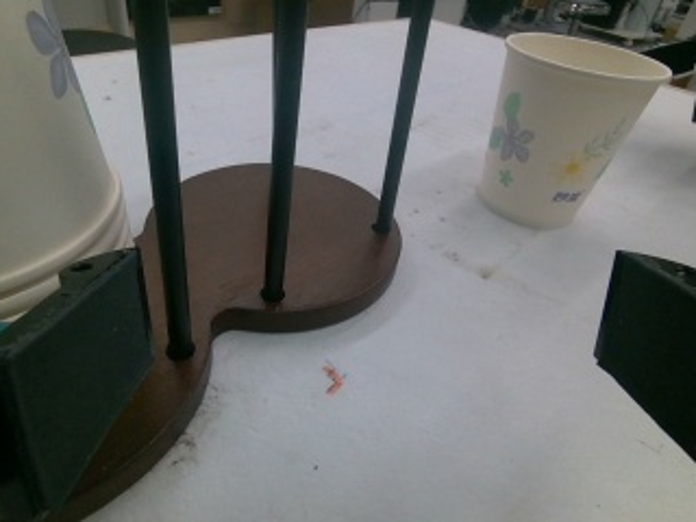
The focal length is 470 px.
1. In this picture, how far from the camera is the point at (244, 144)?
0.283 m.
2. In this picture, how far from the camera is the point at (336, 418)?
0.143 m.
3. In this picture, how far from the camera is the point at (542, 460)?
0.142 m.
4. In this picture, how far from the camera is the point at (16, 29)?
0.085 m.
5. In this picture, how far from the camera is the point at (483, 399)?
0.157 m.
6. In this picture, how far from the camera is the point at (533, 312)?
0.195 m.
